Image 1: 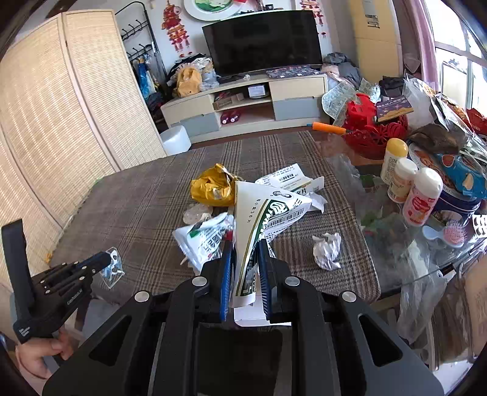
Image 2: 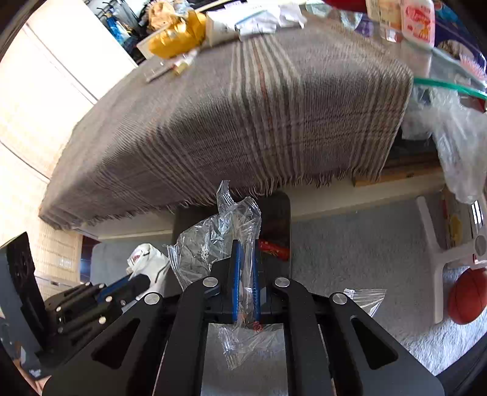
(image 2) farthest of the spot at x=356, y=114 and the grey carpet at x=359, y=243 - The grey carpet at x=359, y=243
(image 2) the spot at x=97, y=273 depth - 65.2 cm
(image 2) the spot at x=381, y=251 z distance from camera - 35.3 cm
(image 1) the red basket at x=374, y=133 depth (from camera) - 32.2 cm
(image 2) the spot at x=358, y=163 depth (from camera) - 20.1 cm
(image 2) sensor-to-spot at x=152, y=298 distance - 6.3 cm
